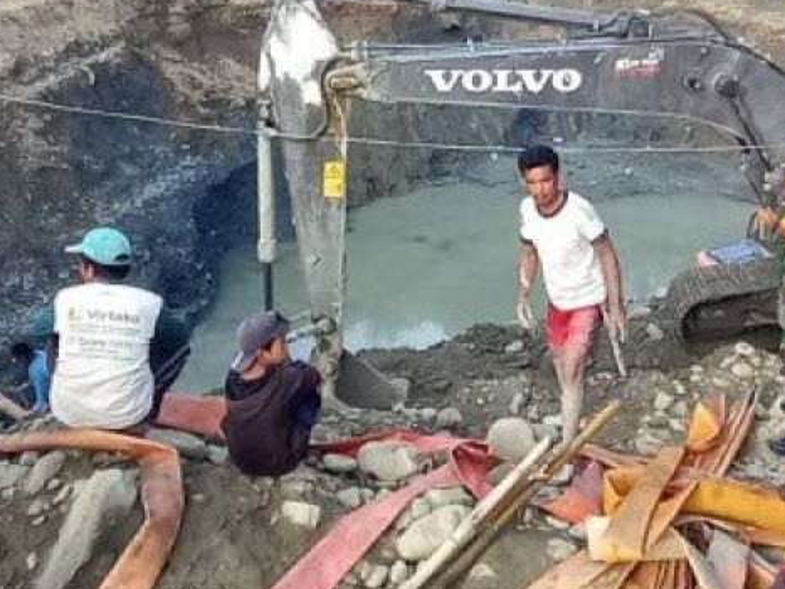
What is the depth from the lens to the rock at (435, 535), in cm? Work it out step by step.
Opposite edges: (398, 558), (462, 504)
Physical span across the line of sight ≈ 35.6 cm
Apparent span = √((462 − 398)² + (558 − 504)²) = 84 px
Focal length ≈ 970 px
Distance from the camera = focal length × physical span ÷ apparent span = 970 × 35.6 ÷ 84 = 411.1 cm
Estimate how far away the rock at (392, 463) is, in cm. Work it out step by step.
Opposite edges: (356, 464), (420, 464)
Physical span across the line of sight ≈ 31.4 cm
Apparent span = 420 − 356 = 64 px
Distance from the camera = focal length × physical span ÷ apparent span = 970 × 31.4 ÷ 64 = 475.9 cm
